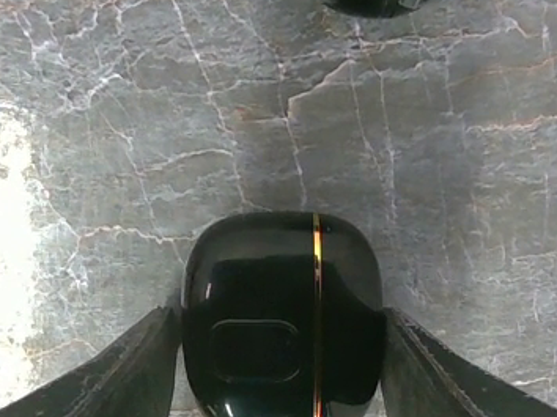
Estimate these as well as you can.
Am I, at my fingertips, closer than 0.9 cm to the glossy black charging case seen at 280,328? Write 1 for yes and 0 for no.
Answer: 0
